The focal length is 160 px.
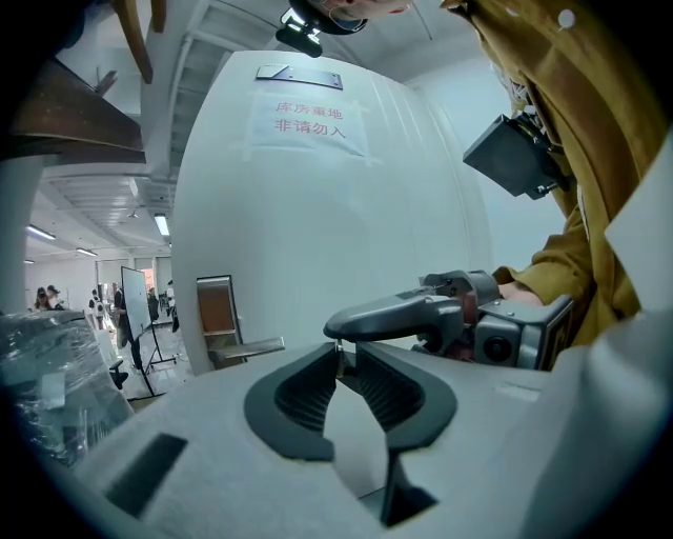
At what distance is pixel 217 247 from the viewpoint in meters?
0.26

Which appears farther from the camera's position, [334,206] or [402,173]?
[402,173]

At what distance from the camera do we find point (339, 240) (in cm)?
33.9

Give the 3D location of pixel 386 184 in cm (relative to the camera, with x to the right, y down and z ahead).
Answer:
(13.1, -22.0, 38.5)

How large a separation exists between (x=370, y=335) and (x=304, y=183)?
1.075 ft

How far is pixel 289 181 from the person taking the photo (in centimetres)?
30.4

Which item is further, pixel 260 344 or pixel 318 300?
pixel 318 300

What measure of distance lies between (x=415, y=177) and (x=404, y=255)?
25.6 centimetres

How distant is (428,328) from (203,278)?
1.123ft

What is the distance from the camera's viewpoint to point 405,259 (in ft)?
1.31

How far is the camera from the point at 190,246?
23.6 cm

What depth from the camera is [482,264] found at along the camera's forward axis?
0.48 m

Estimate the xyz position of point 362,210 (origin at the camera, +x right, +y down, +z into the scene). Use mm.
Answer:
(59, -135, 360)

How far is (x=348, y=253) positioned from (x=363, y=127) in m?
0.38

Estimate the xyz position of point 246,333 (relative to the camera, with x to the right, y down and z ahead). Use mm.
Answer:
(-177, 129, 272)

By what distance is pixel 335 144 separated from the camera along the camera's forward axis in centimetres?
33.9

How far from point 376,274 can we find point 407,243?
0.13 m

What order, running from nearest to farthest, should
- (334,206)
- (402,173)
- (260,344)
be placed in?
(260,344) < (334,206) < (402,173)

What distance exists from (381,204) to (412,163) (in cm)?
21.7

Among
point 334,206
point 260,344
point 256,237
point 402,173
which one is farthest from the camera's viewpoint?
point 402,173

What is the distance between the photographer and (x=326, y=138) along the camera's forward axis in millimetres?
331

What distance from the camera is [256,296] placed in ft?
0.92
